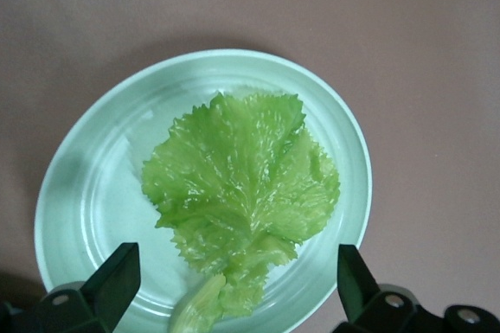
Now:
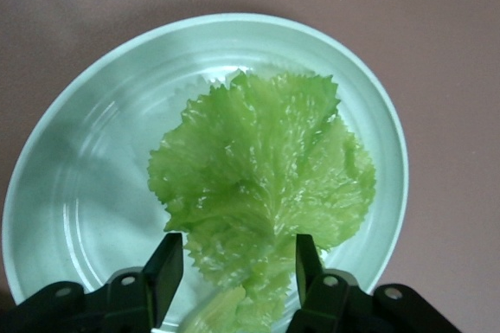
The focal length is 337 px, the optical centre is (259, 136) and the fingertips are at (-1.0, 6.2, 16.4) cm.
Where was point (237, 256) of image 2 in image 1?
[217, 247]
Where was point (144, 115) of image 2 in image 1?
[144, 131]
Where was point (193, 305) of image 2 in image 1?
[184, 292]
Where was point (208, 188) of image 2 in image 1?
[192, 191]
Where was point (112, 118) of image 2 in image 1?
[119, 134]
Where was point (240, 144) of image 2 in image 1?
[219, 153]
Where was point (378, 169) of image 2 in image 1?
[345, 172]
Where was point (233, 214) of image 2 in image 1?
[214, 213]
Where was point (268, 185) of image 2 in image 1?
[244, 188]
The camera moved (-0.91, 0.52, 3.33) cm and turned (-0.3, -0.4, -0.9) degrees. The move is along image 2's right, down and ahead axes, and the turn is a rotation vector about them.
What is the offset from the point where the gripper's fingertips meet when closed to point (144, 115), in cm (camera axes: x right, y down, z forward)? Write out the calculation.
Same point in image 1: (144, 131)
Lens distortion: small, but the shift is too small to rely on once the turn is undone
Depth ≈ 15.3 cm
Right of the camera = (x − centre x) × depth ÷ focal length = (144 − 259) × 15.3 ÷ 337 = -5.2 cm
Down from the camera = (y − centre y) × depth ÷ focal length = (115 − 136) × 15.3 ÷ 337 = -1.0 cm
Offset = (right, down, depth) − fingertips = (-5.2, -1.0, 15.3) − (-1.0, 6.2, 16.4) = (-4.2, -7.2, -1.1) cm
Would the fingertips close on that exact spot? no
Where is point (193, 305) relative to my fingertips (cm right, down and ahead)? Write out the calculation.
Same point in image 1: (184, 292)
Lens distortion: small
Without the rotation = (184, 292) rotated by (0.3, 0.4, 0.9) degrees = (184, 288)
Disparity in y = 288 − 305 = -17 px
Pixels from centre = 288 − 136 = 152 px
Depth = (focal length × move down − pixels from centre × move ahead) ÷ disparity = (337 × 0.52 − 152 × 3.33) ÷ (-17) = (175.24 − 506.16) ÷ (-17) = -330.92 ÷ (-17) = 19.5 cm
Right of the camera = (x − centre x) × depth ÷ focal length = (193 − 259) × 19.5 ÷ 337 = -3.8 cm
Down from the camera = (y − centre y) × depth ÷ focal length = (305 − 136) × 19.5 ÷ 337 = 9.8 cm
Offset = (right, down, depth) − fingertips = (-3.8, 9.8, 19.5) − (-1.0, 6.2, 16.4) = (-2.8, 3.6, 3.1) cm
Would the fingertips close on that exact spot? no
